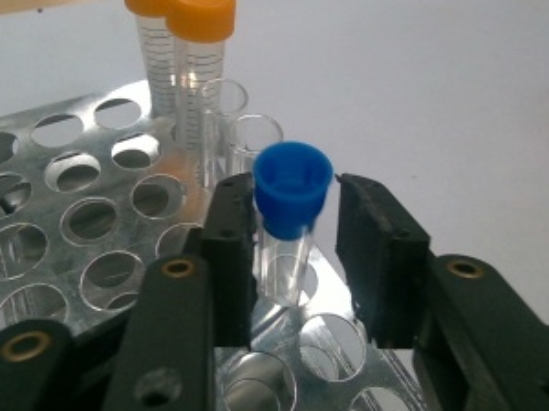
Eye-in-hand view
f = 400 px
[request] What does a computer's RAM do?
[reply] Temporarily stores data in use
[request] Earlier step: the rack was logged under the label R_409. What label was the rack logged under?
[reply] The rack was logged under the label R_409.
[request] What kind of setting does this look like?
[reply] A laboratory workspace
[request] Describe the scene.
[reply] A black two-fingered gripper is positioned around a small clear tube with a blue cap. The tube is in a shiny metal rack with many round holes, most of them empty. Behind it are two open clear tubes and two larger tubes with orange caps, against a plain pale background.
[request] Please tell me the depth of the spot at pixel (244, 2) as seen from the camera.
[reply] 0.366 m.
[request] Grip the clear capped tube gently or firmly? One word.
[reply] Gently
